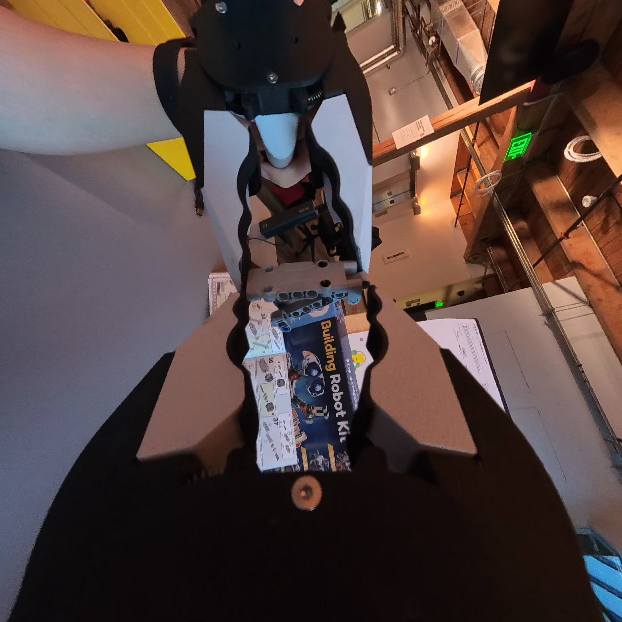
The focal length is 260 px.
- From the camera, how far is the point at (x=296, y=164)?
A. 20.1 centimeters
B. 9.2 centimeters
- A
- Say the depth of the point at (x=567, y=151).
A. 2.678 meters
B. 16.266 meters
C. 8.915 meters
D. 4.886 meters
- A
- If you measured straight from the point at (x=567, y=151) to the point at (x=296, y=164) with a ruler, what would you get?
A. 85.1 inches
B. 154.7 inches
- B
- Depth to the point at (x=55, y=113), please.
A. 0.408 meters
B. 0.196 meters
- B
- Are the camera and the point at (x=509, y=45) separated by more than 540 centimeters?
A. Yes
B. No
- B
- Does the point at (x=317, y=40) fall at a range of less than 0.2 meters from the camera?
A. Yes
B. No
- A
